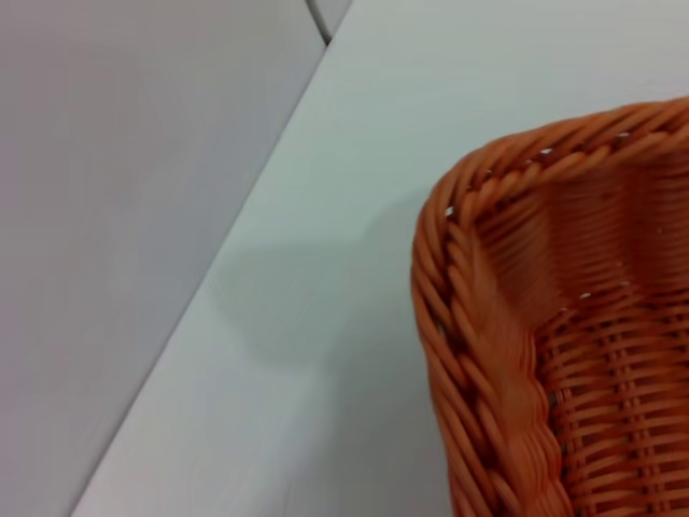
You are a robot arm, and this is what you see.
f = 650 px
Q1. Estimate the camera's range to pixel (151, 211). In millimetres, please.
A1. 233 mm.

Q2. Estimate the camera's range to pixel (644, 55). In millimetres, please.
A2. 260 mm.

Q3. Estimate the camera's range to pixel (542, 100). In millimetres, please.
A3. 266 mm.

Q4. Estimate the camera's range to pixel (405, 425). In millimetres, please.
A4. 251 mm.

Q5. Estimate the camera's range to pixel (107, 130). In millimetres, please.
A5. 195 mm.

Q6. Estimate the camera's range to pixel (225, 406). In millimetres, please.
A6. 271 mm.

